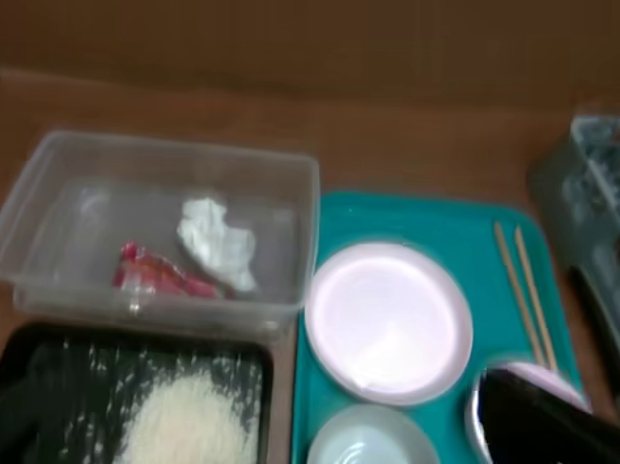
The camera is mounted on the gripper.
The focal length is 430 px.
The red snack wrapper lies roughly 40 cm from the fingertips.
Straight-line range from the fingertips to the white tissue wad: 39 cm.
